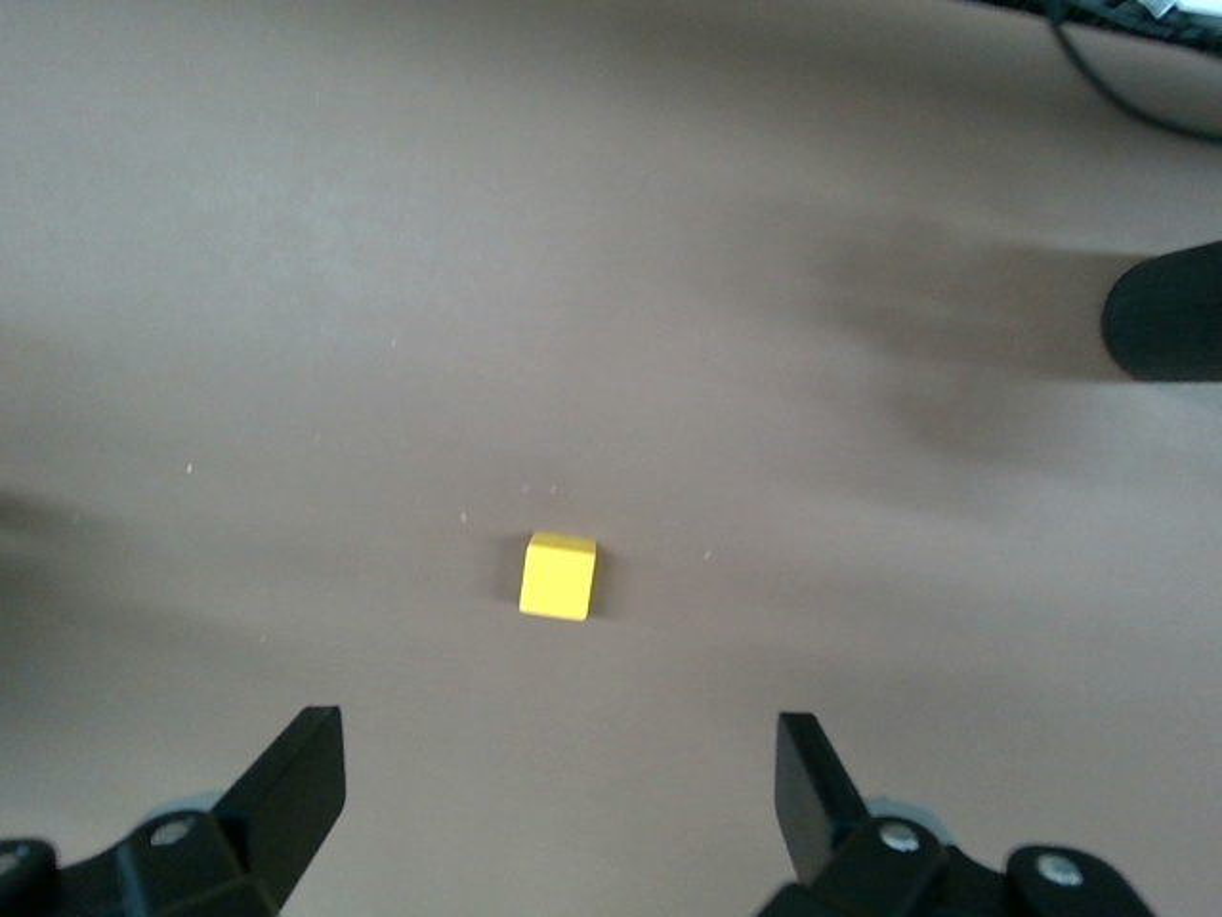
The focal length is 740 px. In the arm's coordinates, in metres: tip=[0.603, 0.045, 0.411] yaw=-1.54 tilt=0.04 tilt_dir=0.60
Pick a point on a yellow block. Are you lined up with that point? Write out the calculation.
Yellow block: pixel (558, 577)
Where the gripper would land: (609, 494)
Gap right in the picture ≈ -0.037 m
Gap up in the picture ≈ -0.054 m
Picture right, in the arm's axes = (cos(yaw), sin(yaw)) = (cos(-1.54), sin(-1.54)) = (0.031, -1.000)
Picture up, in the arm's axes = (-sin(yaw), cos(yaw)) = (1.000, 0.031)
Move = gap right × picture right + gap up × picture up = -0.037 × (0.031, -1.000) + (-0.054) × (1.000, 0.031) = (-0.055, 0.035) m
New position = tip + move = (0.603, 0.045) + (-0.055, 0.035) = (0.548, 0.080) m
Length of the move = √((-0.055)² + 0.035²) = 0.065 m
Lined up (within 0.02 m)? 0.065 ≥ 0.02, so no
